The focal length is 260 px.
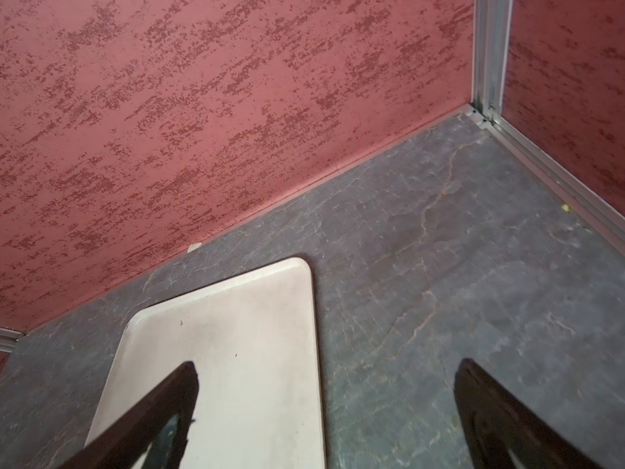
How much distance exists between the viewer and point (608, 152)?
287 millimetres

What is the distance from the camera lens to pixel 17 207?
45.2cm

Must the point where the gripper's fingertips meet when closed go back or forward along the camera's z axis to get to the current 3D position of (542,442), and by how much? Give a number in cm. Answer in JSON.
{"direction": "back", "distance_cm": 3.6}

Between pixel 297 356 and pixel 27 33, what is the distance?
46.1 centimetres

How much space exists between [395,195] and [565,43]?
0.814ft

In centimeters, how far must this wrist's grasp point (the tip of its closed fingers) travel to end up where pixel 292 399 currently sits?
26.1

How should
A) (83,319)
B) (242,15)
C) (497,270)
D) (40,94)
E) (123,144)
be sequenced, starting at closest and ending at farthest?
(497,270) < (242,15) < (40,94) < (123,144) < (83,319)

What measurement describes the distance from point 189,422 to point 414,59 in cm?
47.1

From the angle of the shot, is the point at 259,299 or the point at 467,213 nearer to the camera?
the point at 467,213

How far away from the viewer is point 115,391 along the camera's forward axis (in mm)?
453

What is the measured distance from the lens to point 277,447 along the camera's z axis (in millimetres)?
300

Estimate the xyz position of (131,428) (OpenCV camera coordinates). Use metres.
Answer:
(-0.046, 0.047, 0.071)

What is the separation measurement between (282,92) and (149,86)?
17.6 centimetres

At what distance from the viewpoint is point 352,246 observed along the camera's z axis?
39.2 cm

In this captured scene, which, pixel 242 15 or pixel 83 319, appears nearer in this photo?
pixel 242 15

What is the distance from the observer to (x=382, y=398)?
0.920 ft

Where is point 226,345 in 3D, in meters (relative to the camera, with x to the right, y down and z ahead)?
(-0.126, 0.153, 0.399)

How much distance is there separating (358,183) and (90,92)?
39.0cm

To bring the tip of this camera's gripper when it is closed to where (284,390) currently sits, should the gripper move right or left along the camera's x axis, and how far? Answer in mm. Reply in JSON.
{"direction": "left", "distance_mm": 35}

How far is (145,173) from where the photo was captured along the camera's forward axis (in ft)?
1.463

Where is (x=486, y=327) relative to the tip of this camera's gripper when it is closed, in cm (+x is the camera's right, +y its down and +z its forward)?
(17.9, 4.2, 17.3)

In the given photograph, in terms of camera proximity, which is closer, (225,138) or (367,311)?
(367,311)

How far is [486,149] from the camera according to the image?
37.0cm

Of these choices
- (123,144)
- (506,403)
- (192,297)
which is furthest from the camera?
(192,297)

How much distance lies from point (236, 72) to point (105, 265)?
19.61 inches

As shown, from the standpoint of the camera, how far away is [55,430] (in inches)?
18.57

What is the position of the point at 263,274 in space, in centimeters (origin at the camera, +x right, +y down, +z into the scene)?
(-7.9, 6.0, 43.2)
